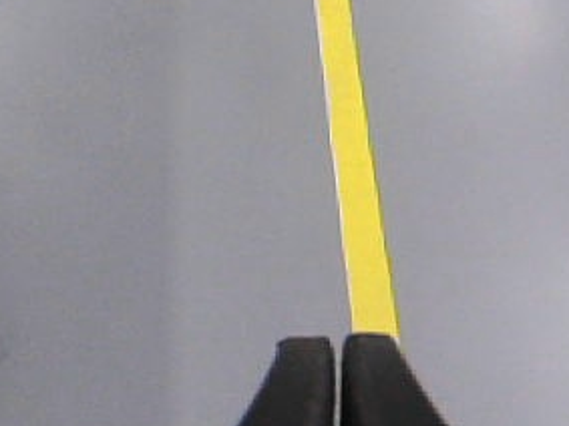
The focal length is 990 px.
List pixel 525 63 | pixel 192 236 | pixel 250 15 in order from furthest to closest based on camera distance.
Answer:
pixel 250 15 → pixel 525 63 → pixel 192 236

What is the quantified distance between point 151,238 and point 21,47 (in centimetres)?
46.5

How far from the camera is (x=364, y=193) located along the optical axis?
4.410 feet

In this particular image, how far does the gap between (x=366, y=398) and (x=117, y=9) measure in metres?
1.599

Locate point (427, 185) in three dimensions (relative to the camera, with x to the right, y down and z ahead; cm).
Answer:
(19.4, -3.7, 133.9)

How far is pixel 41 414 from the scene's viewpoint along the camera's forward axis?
1210 millimetres

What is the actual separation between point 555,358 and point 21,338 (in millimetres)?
658

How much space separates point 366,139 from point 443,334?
32.8 centimetres

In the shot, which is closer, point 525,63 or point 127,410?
point 127,410

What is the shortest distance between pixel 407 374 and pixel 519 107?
1.347m

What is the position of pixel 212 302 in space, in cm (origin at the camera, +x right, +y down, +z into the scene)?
(-9.1, 11.3, 127.3)

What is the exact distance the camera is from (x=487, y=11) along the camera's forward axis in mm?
1528

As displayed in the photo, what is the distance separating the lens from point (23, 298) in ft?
4.309

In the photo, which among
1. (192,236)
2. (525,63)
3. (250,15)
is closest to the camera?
(192,236)

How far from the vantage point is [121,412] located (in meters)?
1.196

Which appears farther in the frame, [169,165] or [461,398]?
[169,165]

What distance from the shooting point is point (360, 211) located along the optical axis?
4.361 feet

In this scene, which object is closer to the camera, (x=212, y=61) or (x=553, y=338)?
(x=553, y=338)

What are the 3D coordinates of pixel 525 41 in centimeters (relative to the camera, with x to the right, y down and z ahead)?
(36.7, -26.2, 148.2)

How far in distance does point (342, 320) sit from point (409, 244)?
13.9 cm

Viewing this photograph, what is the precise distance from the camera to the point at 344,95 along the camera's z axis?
57.32 inches

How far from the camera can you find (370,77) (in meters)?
1.470

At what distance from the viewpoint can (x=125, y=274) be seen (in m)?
1.315
